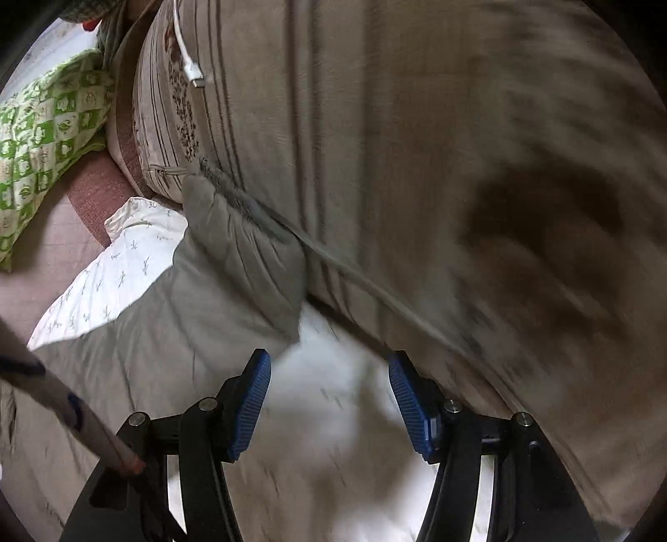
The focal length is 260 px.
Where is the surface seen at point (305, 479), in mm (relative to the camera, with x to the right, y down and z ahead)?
(-15, 121, 128)

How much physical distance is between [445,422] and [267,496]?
13.4 centimetres

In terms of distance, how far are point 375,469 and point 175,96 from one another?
33.2cm

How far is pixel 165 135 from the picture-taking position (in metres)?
0.21

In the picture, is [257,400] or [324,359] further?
[324,359]

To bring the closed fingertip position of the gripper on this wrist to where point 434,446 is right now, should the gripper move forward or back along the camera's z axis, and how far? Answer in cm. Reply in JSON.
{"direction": "back", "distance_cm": 6.9}

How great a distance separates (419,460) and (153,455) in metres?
0.14

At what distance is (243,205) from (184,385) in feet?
0.49

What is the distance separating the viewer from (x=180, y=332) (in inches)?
7.97

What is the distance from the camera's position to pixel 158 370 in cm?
18.3

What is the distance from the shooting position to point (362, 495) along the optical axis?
0.385 feet

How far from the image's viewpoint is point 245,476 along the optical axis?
132 millimetres

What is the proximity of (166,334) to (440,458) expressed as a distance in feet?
0.77

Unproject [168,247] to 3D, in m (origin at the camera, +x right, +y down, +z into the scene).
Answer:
(-0.199, -0.050, 0.268)

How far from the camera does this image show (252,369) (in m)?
0.10

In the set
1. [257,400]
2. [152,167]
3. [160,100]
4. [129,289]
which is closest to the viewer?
[257,400]

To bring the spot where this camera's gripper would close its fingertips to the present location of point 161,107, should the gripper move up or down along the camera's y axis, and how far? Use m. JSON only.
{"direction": "up", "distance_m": 0.233}

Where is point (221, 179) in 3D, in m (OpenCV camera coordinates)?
(-0.076, -0.077, 0.158)

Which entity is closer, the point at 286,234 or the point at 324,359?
the point at 286,234

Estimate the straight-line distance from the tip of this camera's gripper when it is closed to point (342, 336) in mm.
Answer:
54

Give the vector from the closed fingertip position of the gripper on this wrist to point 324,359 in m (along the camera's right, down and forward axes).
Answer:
(-0.005, 0.014, 0.046)

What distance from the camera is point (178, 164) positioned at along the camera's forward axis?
9.39 inches

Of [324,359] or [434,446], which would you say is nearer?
[434,446]

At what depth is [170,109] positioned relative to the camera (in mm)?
171

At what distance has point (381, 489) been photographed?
11.9 cm

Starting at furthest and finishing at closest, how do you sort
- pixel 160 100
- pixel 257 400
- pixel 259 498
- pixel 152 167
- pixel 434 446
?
1. pixel 152 167
2. pixel 160 100
3. pixel 259 498
4. pixel 257 400
5. pixel 434 446

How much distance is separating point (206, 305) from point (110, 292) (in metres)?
0.17
